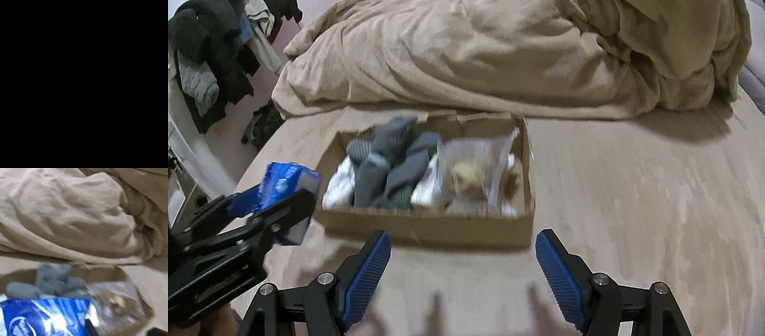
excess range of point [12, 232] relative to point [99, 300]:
4.1 inches
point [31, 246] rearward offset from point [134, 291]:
4.3 inches
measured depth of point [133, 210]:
18.6 inches
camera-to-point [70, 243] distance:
14.9 inches
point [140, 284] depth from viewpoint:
16.2 inches
